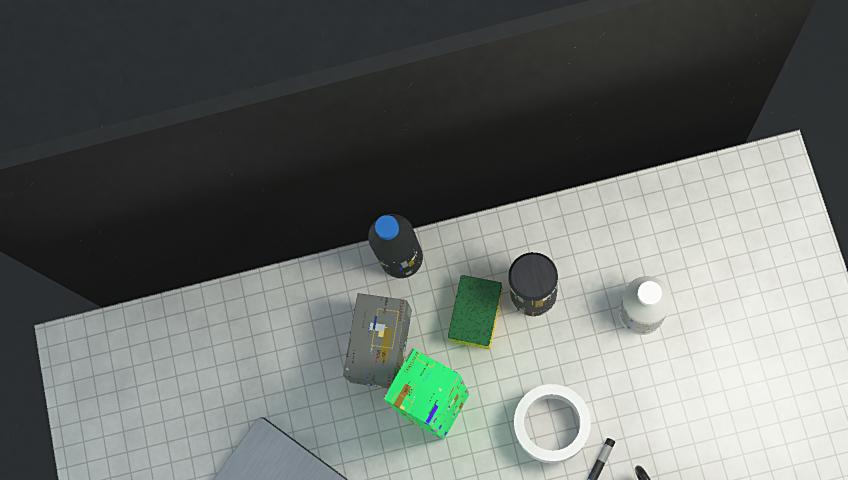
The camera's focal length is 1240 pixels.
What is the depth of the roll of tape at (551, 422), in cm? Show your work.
Real span ≈ 10.4 cm
Endpoints: (534, 458), (568, 389)
Apparent span = sqrt((568 - 534)^2 + (458 - 389)^2) = 77 px
Depth = focal length * real span / apparent span = 1240 * 10.4 / 77 = 167.5 cm
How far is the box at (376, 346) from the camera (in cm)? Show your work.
Real span ≈ 12.3 cm
Endpoints: (370, 385), (385, 297)
Apparent span = sqrt((385 - 370)^2 + (385 - 297)^2) = 89 px
Depth = focal length * real span / apparent span = 1240 * 12.3 / 89 = 171.4 cm
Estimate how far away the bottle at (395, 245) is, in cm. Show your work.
Real span ≈ 5.9 cm
Endpoints: (376, 256), (415, 236)
Apparent span = sqrt((415 - 376)^2 + (256 - 236)^2) = 44 px
Depth = focal length * real span / apparent span = 1240 * 5.9 / 44 = 166.3 cm
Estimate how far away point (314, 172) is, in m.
1.78
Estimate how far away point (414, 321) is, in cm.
176.7
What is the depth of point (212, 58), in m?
2.65
